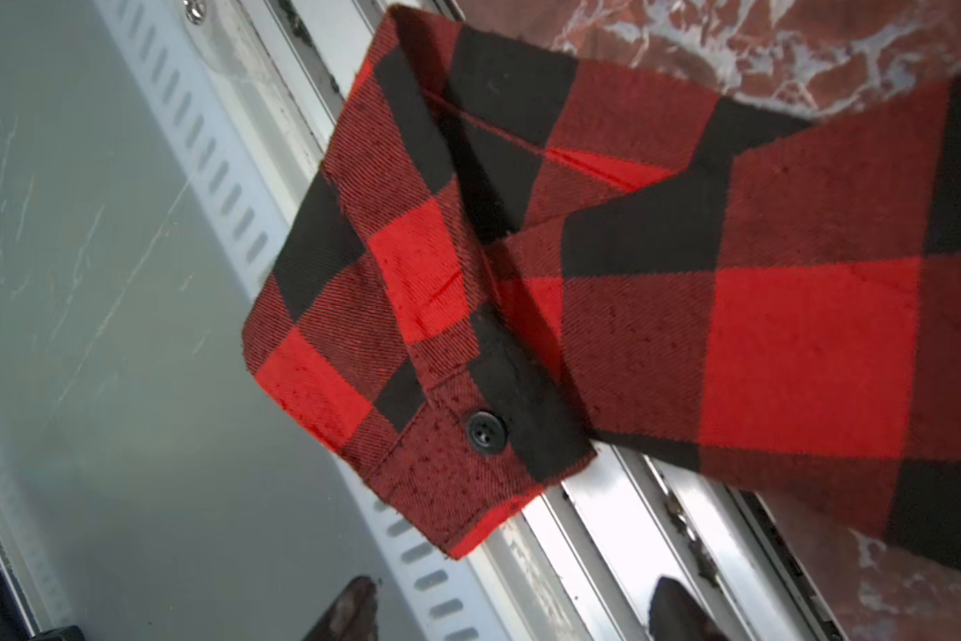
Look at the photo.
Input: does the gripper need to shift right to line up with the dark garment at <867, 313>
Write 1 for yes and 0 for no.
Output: 1
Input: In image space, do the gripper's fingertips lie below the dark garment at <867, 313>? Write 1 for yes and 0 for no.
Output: 1
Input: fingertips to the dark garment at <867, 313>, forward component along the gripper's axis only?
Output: 2.5 cm
